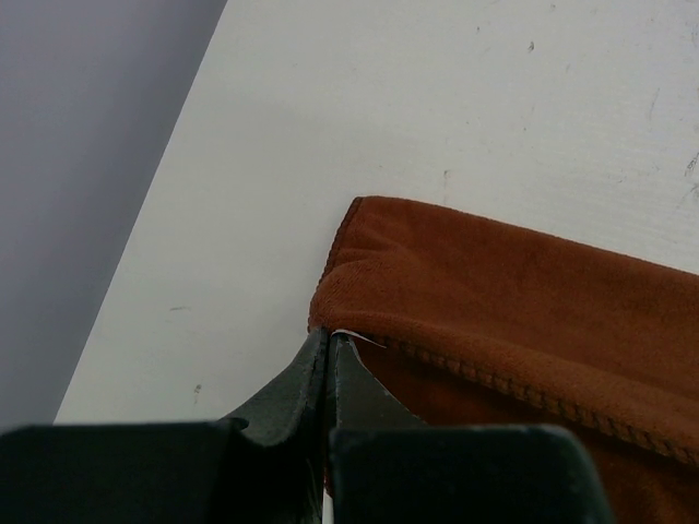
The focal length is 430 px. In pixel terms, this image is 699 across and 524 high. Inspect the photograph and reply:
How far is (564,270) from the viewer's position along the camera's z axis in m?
0.204

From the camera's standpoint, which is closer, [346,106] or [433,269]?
[433,269]

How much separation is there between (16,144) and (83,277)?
85 millimetres

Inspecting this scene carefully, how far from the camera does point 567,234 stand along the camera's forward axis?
0.711ft

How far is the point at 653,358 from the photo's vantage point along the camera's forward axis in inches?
7.43

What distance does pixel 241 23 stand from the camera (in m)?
0.282

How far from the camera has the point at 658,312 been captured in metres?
0.192

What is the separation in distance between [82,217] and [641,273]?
12.39 inches

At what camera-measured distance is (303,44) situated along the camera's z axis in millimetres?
270

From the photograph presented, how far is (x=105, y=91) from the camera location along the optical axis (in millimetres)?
261

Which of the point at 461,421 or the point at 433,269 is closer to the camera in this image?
the point at 461,421

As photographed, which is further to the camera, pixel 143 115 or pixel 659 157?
pixel 143 115

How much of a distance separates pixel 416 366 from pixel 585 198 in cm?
12.4

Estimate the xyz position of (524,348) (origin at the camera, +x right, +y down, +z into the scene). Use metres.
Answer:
(0.077, 0.038, 0.195)

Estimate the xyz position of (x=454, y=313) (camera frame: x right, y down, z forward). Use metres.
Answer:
(0.047, 0.023, 0.203)

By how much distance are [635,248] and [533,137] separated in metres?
0.077

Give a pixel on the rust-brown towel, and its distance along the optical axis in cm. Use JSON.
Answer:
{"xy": [513, 296], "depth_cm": 20.6}

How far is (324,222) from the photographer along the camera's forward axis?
0.242m
